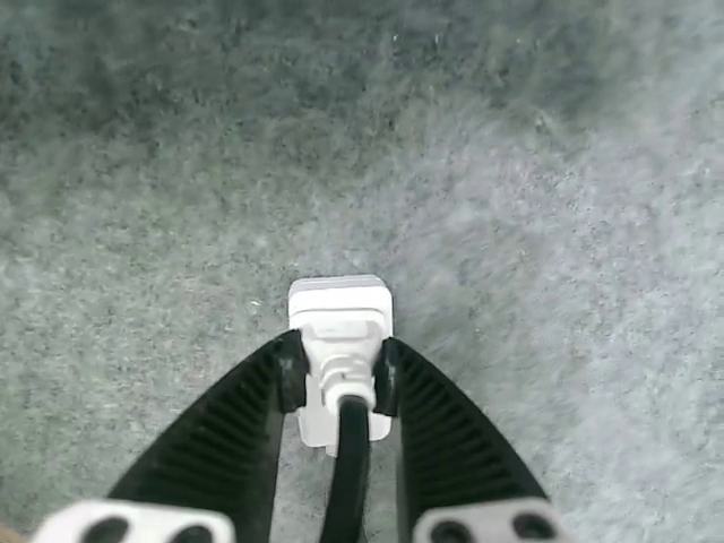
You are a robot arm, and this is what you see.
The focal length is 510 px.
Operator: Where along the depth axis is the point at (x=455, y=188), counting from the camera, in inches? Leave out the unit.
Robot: 6.7
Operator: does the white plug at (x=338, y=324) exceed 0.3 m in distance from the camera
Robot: No.
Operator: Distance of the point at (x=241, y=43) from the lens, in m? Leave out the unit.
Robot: 0.142
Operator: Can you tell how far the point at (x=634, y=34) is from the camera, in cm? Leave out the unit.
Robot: 16.8
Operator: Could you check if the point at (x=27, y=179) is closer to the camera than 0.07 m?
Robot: No.
